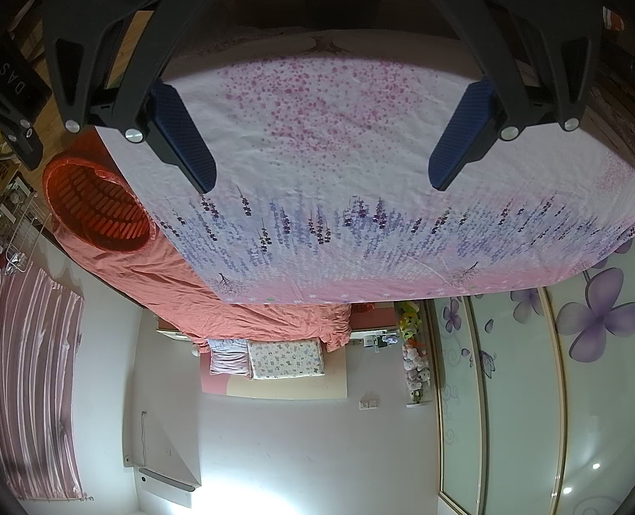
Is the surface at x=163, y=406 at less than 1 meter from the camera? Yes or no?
No.

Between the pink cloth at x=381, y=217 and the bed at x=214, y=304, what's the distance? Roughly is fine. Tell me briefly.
I'd say 1.3 meters.

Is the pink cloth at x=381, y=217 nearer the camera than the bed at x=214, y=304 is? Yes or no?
Yes.

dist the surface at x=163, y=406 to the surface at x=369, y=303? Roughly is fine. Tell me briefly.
Best guess: 2.5 meters.

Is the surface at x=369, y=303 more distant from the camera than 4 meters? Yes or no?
No.

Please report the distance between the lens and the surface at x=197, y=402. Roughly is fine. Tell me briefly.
Close to 2.2 meters.

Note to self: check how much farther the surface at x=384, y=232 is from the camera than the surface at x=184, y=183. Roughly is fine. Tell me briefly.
0.1 meters more distance.

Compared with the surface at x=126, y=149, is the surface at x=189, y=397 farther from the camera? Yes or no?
Yes.

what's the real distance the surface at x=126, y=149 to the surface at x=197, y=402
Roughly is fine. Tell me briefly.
Around 2.7 meters, point to point.

